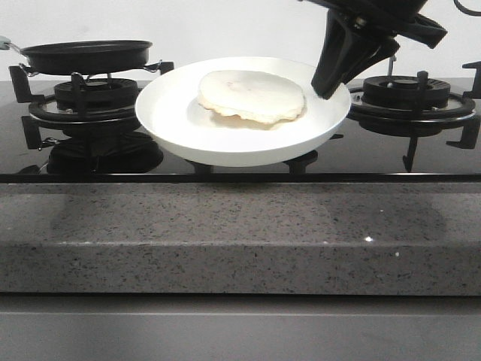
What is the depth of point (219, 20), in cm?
74.6
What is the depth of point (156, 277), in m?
0.242
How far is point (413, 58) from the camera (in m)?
0.765
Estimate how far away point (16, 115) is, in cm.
82.4
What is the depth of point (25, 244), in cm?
23.4
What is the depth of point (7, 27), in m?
0.763
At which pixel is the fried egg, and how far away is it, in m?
(266, 92), 0.536 m
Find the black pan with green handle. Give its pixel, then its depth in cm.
(74, 57), 42.9 cm
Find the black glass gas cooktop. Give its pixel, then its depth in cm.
(406, 126), 44.3 cm
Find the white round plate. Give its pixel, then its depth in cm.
(243, 111), 29.7 cm
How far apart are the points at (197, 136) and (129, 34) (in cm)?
56.3
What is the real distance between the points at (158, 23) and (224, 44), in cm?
14.0
